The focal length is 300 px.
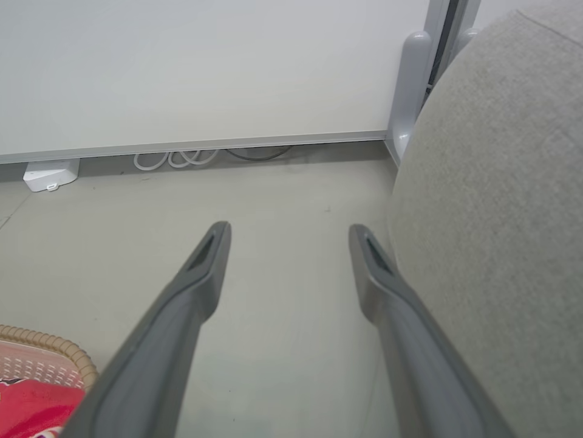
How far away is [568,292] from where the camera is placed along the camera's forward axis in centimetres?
10.7

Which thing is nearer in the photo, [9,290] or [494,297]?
[494,297]

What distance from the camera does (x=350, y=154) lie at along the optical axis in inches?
25.01

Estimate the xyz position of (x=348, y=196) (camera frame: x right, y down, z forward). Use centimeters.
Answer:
(10.5, -4.1, 54.8)

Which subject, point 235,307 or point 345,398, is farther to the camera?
point 235,307

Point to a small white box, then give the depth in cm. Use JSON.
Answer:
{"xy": [50, 175], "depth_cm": 58.7}

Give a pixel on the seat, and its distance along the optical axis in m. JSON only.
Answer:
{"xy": [543, 213], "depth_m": 0.123}

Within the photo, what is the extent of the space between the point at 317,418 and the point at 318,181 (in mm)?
391

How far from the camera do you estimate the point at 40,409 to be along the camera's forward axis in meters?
0.230

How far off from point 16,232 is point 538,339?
2.372 feet

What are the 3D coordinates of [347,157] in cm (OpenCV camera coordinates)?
(11.7, -12.9, 62.7)

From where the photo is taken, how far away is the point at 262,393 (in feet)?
1.104

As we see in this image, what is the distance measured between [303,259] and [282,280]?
4.8 centimetres

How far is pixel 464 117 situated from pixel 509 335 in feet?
0.427

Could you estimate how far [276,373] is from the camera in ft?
1.148

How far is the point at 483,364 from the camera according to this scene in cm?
15.2

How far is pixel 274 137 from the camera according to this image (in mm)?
550

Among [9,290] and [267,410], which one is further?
[9,290]

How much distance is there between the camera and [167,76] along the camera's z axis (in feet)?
1.510

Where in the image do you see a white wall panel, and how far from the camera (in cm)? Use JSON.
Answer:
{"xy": [148, 72], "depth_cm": 45.5}
